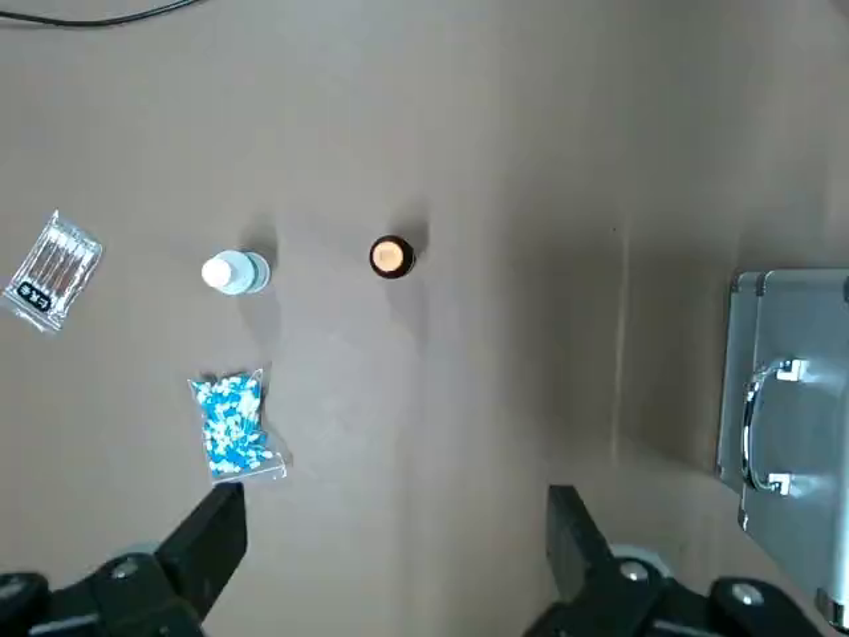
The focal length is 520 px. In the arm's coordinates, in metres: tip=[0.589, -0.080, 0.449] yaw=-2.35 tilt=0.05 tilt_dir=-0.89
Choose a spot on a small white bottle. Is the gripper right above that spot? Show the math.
Small white bottle: at (236, 272)
Spot straight below the gripper: (424, 339)
Gap right in the image ≈ -0.188 m
Gap up in the image ≈ 0.078 m
Image right, in the arm's axes = (cos(yaw), sin(yaw)) = (cos(-2.35), sin(-2.35)) = (-0.703, -0.711)
Image up, in the arm's axes = (-sin(yaw), cos(yaw)) = (0.711, -0.703)
Move = gap right × image right + gap up × image up = -0.188 × (-0.703, -0.711) + 0.078 × (0.711, -0.703) = (0.188, 0.079) m
Goal = tip + move = (0.589, -0.080) + (0.188, 0.079) = (0.777, -0.001) m
Length of the move = √(0.188² + 0.079²) = 0.204 m
Lined up (within 0.02 m)? 0.204 ≥ 0.02, so no
